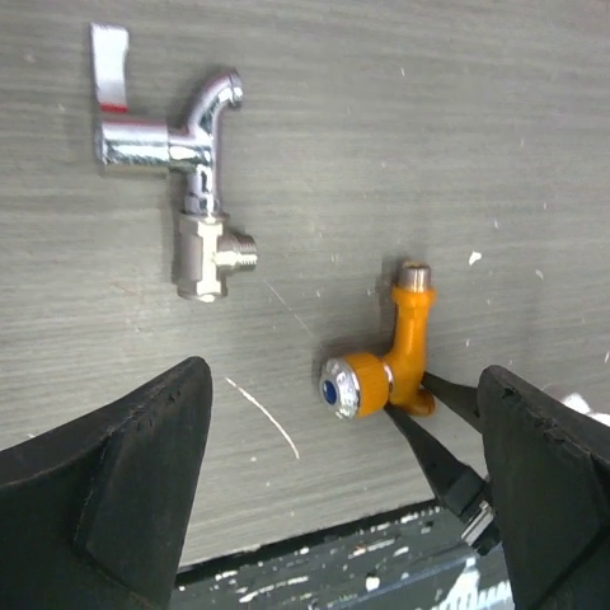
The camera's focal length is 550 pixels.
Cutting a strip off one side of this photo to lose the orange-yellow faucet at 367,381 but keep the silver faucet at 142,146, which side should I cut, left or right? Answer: right
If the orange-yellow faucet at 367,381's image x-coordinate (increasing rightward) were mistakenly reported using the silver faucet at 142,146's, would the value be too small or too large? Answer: too small
